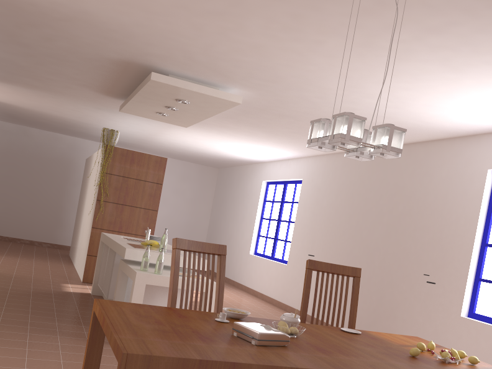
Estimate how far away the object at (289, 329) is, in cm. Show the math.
Opposite edges: (271, 324), (303, 332)
Real size ≈ 14.4 cm
Size in pixels = √((303 - 271)² + (332 - 324)²) = 33 px
Focal length ≈ 550 px
Distance = focal length × real size / size in pixels = 550 × 14.4 / 33 = 240.0 cm
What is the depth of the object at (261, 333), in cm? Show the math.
Opposite edges: (232, 329), (290, 339)
Real size ≈ 23.3 cm
Size in pixels = √((290 - 232)² + (339 - 329)²) = 59 px
Distance = focal length × real size / size in pixels = 550 × 23.3 / 59 = 217.2 cm
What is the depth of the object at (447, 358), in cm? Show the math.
Opposite edges: (439, 353), (460, 364)
Real size ≈ 10.5 cm
Size in pixels = √((460 - 439)² + (364 - 353)²) = 24 px
Distance = focal length × real size / size in pixels = 550 × 10.5 / 24 = 240.6 cm
